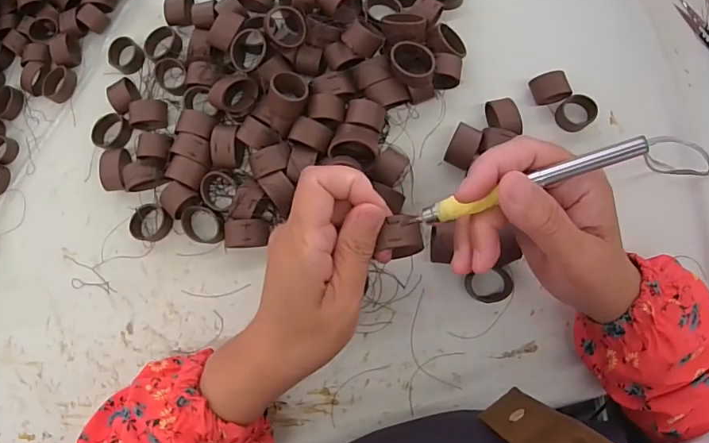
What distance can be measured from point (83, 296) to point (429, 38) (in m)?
0.338

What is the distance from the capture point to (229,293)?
0.348 m

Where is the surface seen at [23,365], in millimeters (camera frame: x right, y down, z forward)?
(-290, 122, 343)

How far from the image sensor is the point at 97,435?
0.286 m

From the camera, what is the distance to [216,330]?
1.136 ft

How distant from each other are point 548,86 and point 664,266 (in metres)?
0.153

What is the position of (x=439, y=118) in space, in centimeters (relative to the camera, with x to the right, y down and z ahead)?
(6.4, -7.7, 35.6)

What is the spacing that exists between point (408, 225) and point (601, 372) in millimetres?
171

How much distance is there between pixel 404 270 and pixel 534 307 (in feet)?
0.343

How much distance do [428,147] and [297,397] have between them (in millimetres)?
207

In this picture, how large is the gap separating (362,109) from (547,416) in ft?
0.744

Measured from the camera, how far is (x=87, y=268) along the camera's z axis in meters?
0.352

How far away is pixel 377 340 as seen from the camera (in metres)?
0.343

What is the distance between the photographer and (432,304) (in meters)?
0.344

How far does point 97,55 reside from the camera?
1.217ft

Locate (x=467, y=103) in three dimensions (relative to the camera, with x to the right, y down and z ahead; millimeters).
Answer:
(87, -90, 356)

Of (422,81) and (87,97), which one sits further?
(87,97)

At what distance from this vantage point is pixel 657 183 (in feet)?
1.119

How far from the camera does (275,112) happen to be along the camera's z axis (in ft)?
1.107
